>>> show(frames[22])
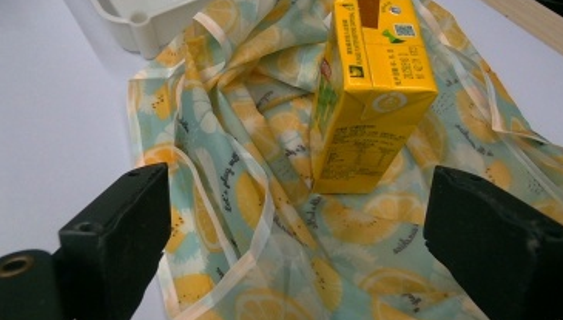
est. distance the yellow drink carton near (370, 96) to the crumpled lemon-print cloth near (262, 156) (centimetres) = 8.0
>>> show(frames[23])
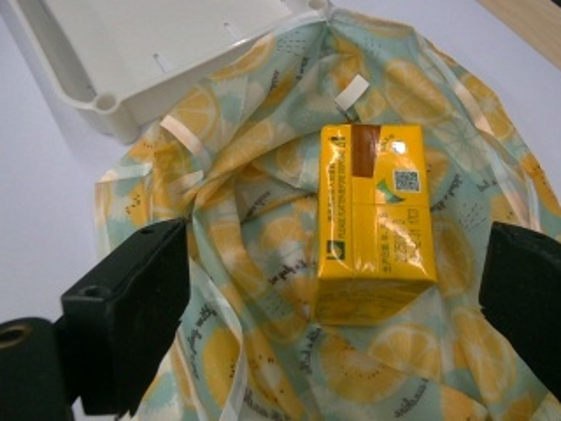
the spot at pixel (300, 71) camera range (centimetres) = 22.6
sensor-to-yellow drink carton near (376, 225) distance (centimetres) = 13.2
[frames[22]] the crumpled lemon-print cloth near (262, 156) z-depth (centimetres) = 20.3
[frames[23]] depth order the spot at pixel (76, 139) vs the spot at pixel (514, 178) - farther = spot at pixel (76, 139)
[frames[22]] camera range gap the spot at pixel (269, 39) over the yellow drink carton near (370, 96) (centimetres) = 8.7
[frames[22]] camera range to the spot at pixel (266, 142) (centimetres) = 20.3
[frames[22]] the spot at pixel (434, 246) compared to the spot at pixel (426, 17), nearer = spot at pixel (434, 246)
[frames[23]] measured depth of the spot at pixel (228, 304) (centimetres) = 18.2
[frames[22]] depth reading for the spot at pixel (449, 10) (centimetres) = 33.9
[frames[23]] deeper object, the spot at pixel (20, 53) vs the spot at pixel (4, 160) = spot at pixel (20, 53)
